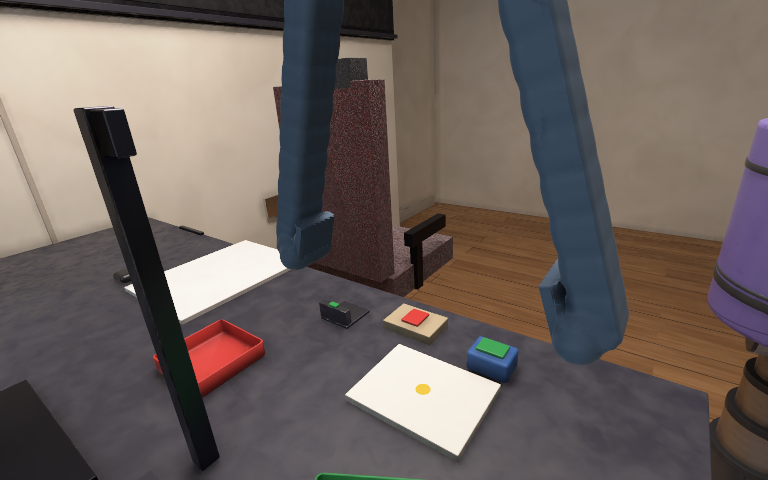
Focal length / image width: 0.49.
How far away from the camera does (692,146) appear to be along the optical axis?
269.1 centimetres

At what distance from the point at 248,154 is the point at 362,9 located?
112.5cm

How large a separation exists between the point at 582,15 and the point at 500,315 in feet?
7.644

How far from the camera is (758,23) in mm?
2318

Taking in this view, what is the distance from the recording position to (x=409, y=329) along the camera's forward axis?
2.246 feet

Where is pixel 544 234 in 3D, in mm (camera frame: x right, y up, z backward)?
(1290, 44, -3090)

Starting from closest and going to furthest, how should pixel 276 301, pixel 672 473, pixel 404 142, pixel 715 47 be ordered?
pixel 672 473 < pixel 276 301 < pixel 715 47 < pixel 404 142

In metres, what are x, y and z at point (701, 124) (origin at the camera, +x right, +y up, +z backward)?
(2.167, 0.788, -2.624)

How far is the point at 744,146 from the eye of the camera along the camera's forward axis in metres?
2.534

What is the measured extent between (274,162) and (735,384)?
2.209m

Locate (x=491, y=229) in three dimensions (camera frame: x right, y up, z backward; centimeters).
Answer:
(91.2, 8.9, -326.0)

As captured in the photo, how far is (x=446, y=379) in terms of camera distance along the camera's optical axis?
1.878 ft

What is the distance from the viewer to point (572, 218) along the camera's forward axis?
17.5cm

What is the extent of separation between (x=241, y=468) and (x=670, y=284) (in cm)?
258.8

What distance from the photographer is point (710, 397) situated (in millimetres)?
1478

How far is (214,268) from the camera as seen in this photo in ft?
3.243

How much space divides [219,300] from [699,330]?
216.2cm

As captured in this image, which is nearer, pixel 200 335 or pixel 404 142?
pixel 200 335

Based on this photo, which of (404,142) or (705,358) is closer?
(705,358)

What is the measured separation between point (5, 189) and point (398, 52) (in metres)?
2.717

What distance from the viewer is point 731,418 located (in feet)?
2.523

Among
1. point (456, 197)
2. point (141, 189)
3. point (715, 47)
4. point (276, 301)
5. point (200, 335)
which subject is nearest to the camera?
point (200, 335)

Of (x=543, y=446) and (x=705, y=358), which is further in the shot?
(x=705, y=358)
